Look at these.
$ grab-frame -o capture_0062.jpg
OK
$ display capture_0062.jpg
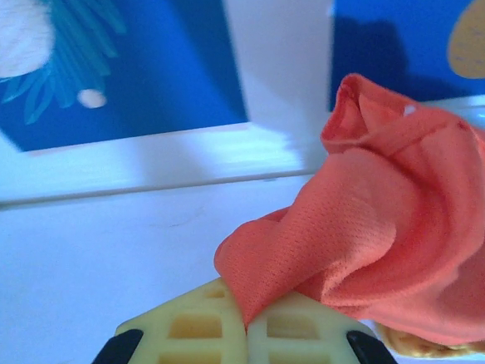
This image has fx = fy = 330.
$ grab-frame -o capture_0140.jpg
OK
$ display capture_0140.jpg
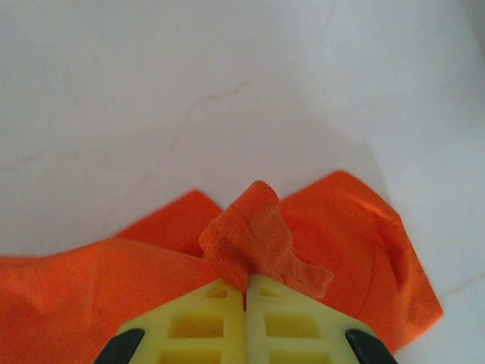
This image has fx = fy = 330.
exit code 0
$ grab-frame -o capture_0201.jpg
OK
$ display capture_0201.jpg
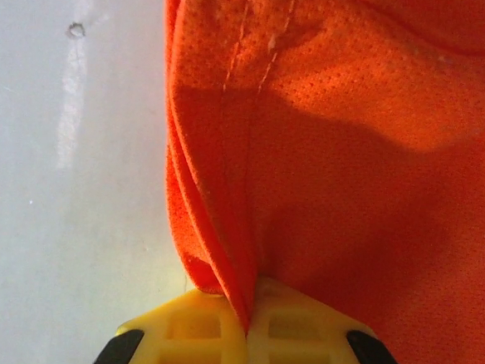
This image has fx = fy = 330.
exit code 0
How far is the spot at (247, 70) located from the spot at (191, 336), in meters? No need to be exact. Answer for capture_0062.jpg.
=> 0.42
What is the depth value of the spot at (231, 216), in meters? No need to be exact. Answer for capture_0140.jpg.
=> 0.09
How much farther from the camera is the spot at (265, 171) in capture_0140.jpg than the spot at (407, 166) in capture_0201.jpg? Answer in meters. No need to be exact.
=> 0.21
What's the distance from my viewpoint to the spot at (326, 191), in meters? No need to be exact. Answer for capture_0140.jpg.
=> 0.28
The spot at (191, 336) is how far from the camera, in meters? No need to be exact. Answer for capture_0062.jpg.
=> 0.07
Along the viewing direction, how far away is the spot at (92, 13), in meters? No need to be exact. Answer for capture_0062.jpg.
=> 0.38
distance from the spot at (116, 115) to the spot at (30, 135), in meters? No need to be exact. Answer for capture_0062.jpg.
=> 0.17
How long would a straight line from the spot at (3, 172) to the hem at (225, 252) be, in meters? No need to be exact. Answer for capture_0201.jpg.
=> 0.06
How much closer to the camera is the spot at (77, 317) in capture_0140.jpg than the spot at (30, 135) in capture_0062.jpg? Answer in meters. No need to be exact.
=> 0.25
